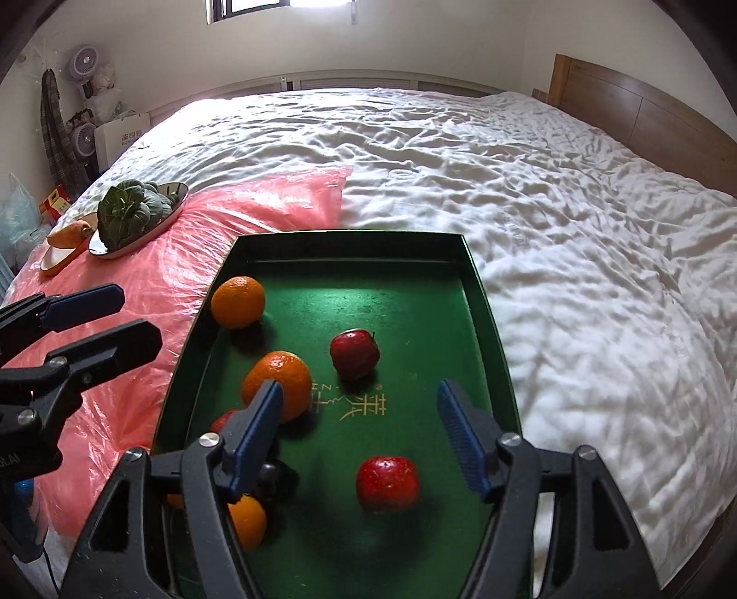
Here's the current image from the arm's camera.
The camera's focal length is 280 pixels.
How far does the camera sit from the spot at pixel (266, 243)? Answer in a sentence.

That's 25.9 cm.

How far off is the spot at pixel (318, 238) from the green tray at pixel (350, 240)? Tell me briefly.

Estimated: 3.0 cm.

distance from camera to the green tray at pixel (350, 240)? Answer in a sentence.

Its depth is about 25.7 cm.

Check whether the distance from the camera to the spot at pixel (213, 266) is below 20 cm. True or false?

False.

